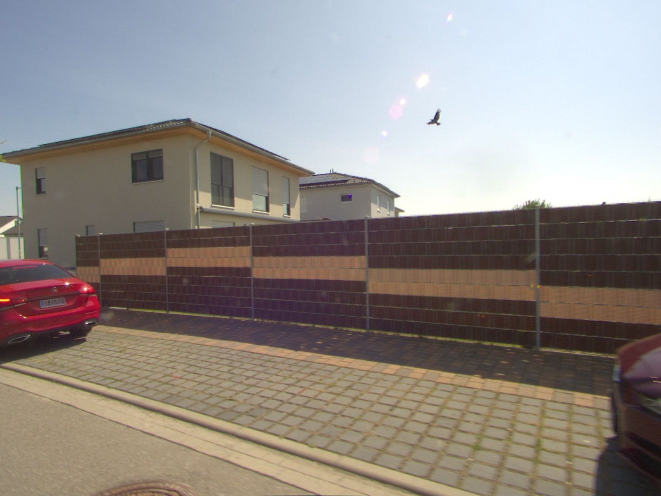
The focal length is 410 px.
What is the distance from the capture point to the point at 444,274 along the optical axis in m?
6.24

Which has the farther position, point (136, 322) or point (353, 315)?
point (136, 322)

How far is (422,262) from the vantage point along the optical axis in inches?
250

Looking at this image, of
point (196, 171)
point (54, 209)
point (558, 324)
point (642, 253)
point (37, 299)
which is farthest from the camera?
point (54, 209)

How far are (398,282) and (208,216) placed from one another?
1157cm

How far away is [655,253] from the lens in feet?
16.4

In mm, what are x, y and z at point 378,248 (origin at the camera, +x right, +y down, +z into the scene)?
(780, 8, 6755)

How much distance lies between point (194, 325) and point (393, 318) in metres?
3.87

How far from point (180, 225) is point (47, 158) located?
8.32 m

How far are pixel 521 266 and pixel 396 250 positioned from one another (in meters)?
1.80

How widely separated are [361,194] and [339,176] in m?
4.43

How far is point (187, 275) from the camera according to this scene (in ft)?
29.3

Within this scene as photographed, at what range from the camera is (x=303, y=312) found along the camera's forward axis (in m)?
7.46

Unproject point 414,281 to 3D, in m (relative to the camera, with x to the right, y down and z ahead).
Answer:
(1.31, 0.51, 6.44)

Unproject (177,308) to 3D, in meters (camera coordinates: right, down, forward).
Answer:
(-3.50, 1.33, 9.09)

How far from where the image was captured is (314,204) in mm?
32690

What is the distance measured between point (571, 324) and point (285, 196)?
62.1 ft

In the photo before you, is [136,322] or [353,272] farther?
[136,322]

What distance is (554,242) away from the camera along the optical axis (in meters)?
5.48

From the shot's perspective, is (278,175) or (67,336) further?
(278,175)

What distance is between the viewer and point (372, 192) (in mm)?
31348

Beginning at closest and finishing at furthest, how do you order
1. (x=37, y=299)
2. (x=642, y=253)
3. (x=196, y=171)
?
(x=642, y=253) < (x=37, y=299) < (x=196, y=171)

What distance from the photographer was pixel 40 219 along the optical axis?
60.4ft
